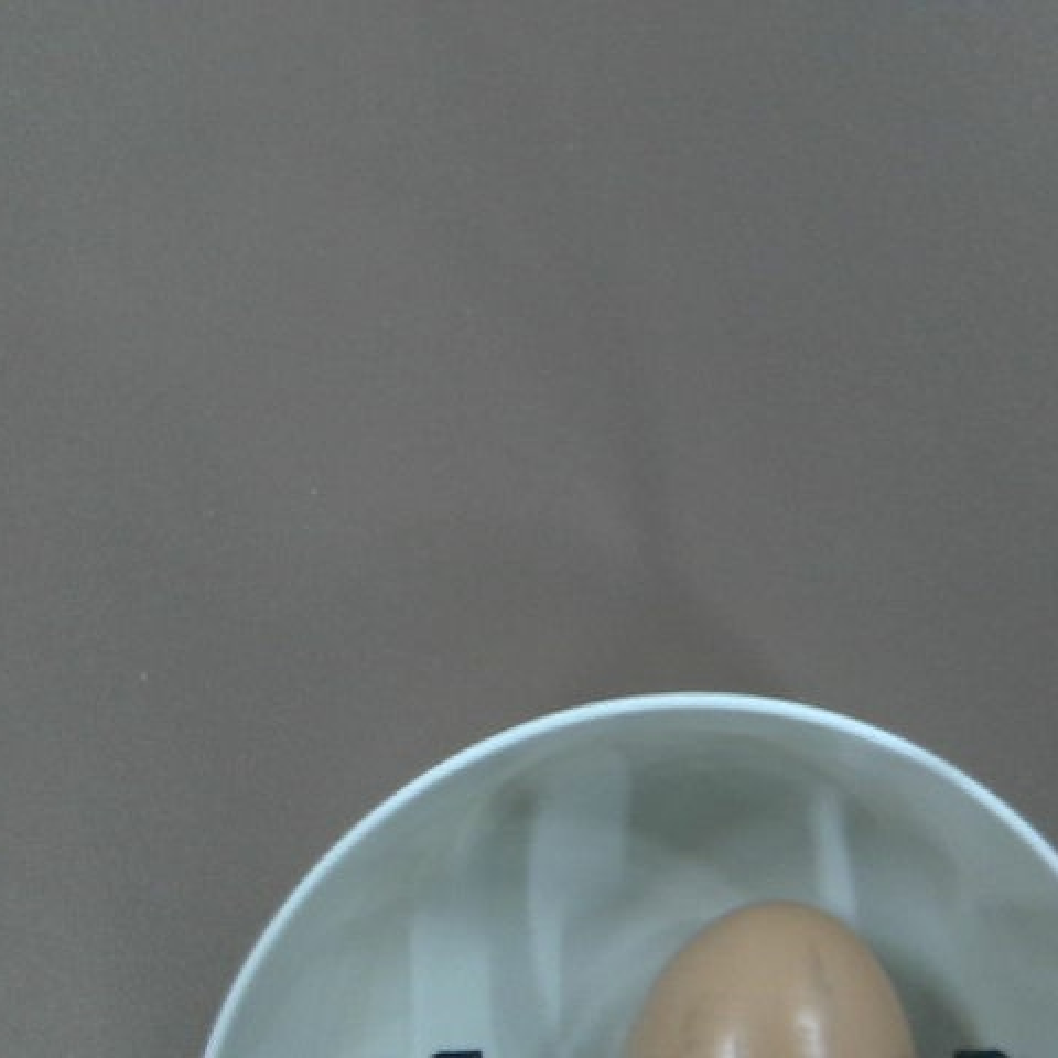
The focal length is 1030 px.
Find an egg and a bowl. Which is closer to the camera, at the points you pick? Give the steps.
Egg: pixel (772, 981), depth ≈ 13.9 cm
Bowl: pixel (499, 915), depth ≈ 16.1 cm
Depths: 13.9 < 16.1
Answer: egg
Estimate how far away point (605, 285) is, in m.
0.172
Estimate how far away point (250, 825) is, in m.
0.167
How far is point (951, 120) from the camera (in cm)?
17.5
